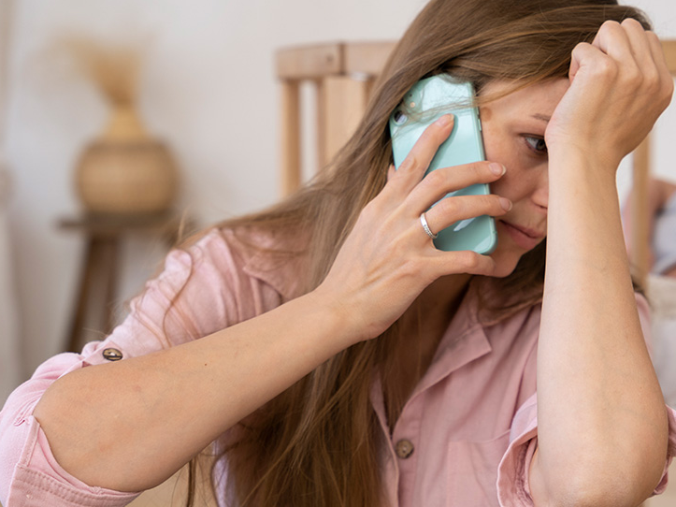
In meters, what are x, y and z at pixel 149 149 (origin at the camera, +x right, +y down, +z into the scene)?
(-0.51, -0.28, 2.78)

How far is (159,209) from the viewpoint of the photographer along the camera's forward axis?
9.26 ft

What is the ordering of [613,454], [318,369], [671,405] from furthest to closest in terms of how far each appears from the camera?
[671,405] > [318,369] > [613,454]

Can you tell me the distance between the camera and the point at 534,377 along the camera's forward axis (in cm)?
101

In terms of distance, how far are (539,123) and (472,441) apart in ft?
1.09

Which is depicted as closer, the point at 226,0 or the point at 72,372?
the point at 72,372

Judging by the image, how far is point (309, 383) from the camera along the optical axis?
3.26 ft

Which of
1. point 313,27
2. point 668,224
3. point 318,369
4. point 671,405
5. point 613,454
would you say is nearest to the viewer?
point 613,454

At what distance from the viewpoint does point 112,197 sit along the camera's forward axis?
8.98 ft

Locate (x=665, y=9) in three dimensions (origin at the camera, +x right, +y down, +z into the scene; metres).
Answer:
(0.87, -0.65, 2.60)

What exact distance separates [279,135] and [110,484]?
225 cm

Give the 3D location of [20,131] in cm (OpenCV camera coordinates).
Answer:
(-95, -36, 307)

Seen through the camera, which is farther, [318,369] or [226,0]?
[226,0]

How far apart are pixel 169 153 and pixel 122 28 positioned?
41 centimetres

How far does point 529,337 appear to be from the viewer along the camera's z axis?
3.40 feet

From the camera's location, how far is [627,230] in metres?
1.81

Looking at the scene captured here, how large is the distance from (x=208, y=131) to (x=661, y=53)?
87.2 inches

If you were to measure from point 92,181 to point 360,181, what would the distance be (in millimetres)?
1897

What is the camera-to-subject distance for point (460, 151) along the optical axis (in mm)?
897

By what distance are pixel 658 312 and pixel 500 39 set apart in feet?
2.16

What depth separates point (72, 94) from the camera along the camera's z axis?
3.03 metres

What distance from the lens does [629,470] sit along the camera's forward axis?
2.55 feet

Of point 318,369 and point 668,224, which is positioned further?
point 668,224
